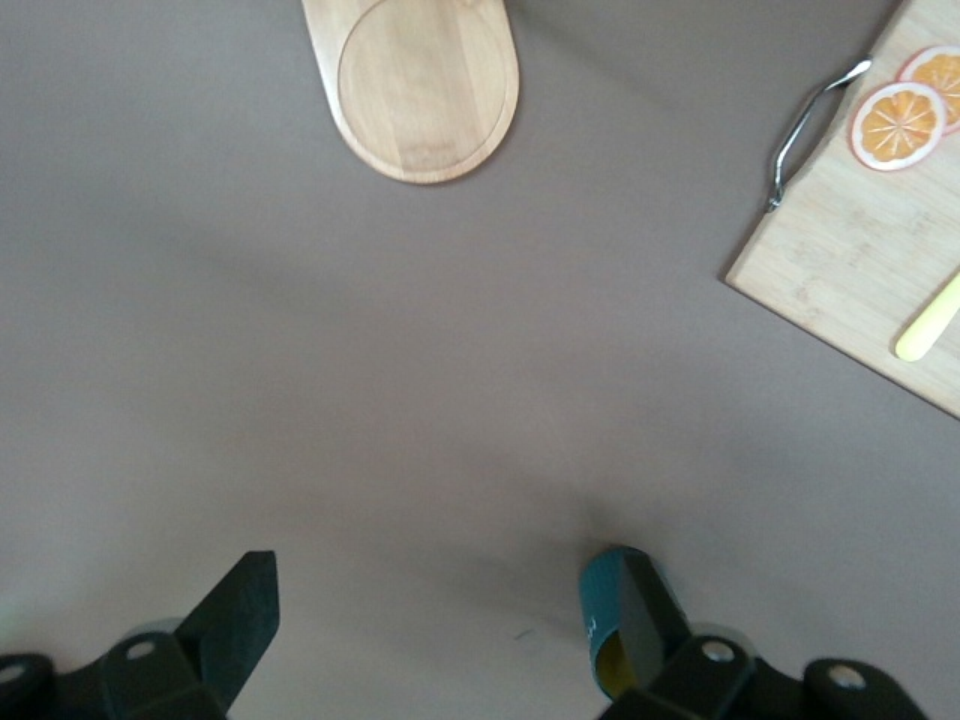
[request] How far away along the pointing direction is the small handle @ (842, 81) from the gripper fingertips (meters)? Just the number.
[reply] 0.261
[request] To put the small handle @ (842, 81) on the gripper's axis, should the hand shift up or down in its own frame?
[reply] up
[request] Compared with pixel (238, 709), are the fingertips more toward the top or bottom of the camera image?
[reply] top
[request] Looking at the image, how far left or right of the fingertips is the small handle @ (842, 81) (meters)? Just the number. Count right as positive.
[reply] +0.260
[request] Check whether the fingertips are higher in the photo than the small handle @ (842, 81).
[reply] no
